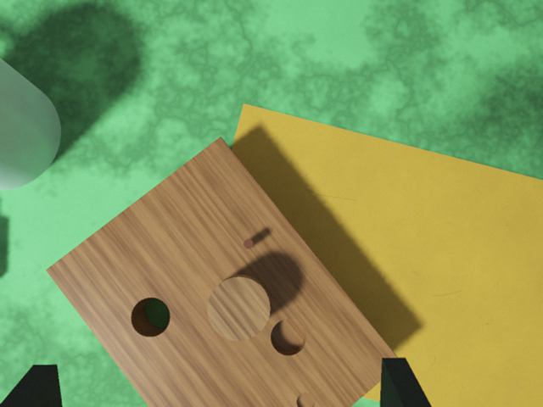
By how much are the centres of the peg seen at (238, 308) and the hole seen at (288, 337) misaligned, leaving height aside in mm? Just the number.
41
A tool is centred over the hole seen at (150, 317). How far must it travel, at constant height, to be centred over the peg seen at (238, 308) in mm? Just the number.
63
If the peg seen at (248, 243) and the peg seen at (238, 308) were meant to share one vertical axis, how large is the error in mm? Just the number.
41
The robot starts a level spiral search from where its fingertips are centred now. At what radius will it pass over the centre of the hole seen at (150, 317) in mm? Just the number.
65
